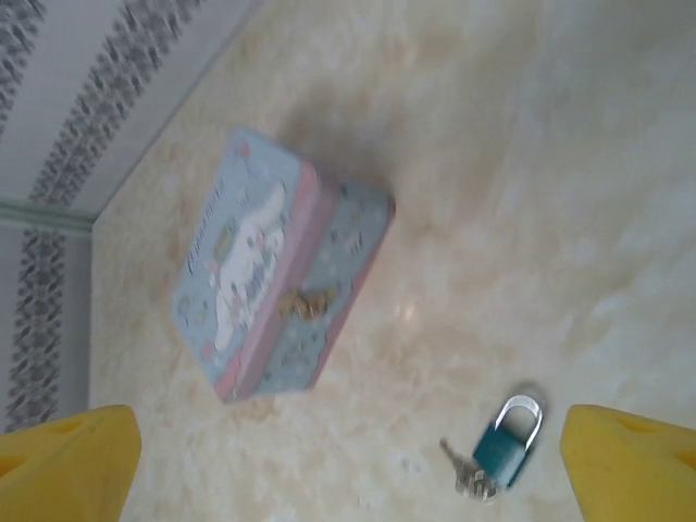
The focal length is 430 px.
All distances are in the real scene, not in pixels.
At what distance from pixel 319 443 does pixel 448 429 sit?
11.8cm

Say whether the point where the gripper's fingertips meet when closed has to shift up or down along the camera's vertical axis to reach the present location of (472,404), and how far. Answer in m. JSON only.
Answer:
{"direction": "down", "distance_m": 0.044}

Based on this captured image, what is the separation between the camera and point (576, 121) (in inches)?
8.83

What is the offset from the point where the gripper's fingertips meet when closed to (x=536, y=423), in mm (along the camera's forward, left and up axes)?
(126, -97, -46)

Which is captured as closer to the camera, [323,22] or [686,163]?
[686,163]

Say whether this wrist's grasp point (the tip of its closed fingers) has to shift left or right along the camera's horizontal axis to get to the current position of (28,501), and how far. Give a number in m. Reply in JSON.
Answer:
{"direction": "left", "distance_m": 0.049}

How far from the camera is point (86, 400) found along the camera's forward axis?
769mm

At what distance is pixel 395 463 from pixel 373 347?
0.252ft

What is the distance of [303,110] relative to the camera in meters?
0.396

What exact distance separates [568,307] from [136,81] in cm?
62.6

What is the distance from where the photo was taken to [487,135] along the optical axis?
0.260m

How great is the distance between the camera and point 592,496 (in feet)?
0.274

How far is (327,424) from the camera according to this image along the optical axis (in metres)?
0.325

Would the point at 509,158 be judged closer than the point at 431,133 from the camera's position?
Yes

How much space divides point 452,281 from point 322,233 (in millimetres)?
86

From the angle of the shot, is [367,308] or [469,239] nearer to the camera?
[469,239]

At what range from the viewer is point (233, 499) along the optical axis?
1.311 ft

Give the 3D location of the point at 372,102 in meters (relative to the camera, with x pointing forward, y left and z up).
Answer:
(0.333, -0.019, 0.127)

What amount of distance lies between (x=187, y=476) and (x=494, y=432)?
37.7cm

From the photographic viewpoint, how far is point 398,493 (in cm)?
27.3

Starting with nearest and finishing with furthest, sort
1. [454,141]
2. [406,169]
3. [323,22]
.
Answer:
[454,141]
[406,169]
[323,22]

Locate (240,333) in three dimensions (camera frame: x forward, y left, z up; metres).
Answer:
(0.290, 0.073, -0.046)

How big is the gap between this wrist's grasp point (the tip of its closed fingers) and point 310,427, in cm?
26.4

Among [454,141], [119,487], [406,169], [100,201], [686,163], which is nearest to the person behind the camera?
[119,487]

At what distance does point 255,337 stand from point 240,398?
0.048 meters

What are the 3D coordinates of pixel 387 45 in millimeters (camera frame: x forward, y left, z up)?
(329, -31, 171)

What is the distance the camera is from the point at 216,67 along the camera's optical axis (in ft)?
1.761
